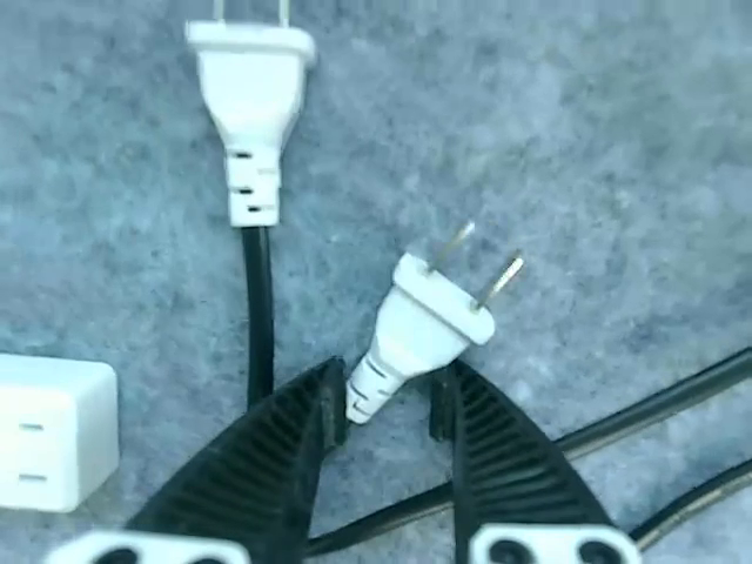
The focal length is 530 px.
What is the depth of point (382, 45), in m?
0.120
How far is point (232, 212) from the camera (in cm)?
12.2
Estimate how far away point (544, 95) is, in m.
0.119
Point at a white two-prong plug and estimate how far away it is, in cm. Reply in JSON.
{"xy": [429, 319], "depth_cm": 11.7}
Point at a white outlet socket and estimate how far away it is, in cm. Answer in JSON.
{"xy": [53, 436], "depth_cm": 12.1}
